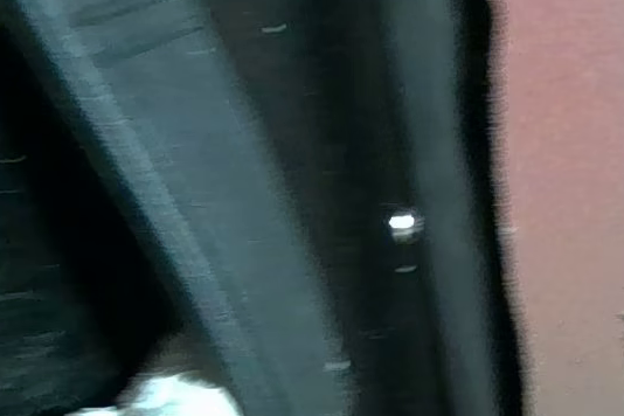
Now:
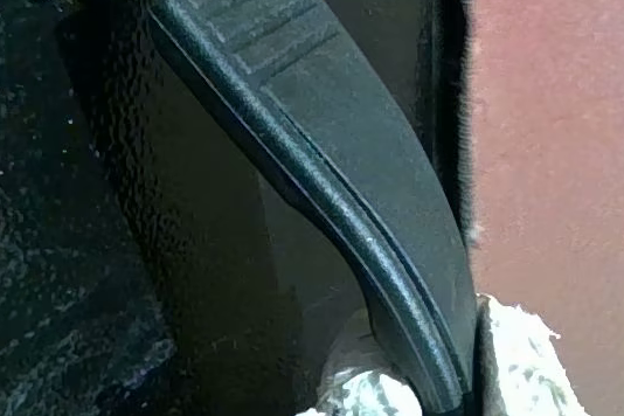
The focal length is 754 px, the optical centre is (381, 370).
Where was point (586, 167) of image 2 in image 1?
out of view
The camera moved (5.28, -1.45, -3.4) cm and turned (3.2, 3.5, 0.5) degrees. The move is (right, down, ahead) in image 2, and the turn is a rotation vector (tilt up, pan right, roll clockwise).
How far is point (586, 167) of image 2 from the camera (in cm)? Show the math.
Match in image 1: out of view, so can't triangulate
Depth ~ 34.3 cm
